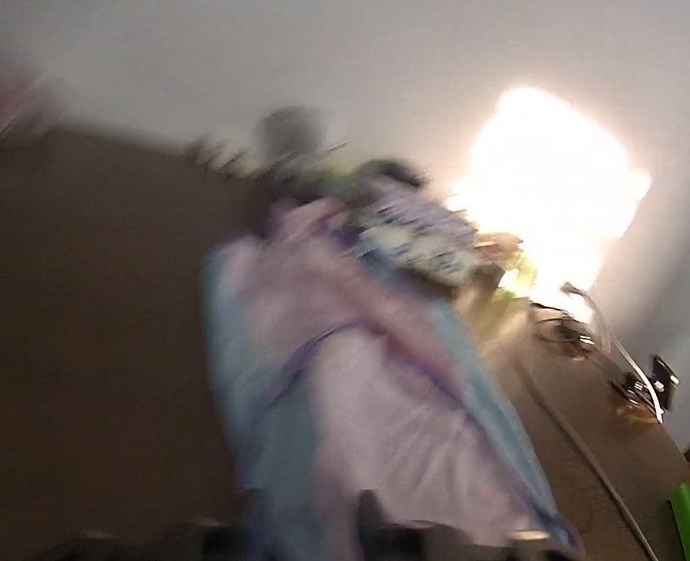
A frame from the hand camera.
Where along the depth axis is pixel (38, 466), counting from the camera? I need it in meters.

0.162 m

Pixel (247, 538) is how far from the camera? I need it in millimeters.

90 mm

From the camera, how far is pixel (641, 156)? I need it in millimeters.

822 mm

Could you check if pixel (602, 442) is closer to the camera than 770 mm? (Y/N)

Y

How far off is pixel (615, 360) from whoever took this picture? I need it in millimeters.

639 mm

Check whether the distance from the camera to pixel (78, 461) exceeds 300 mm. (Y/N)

N

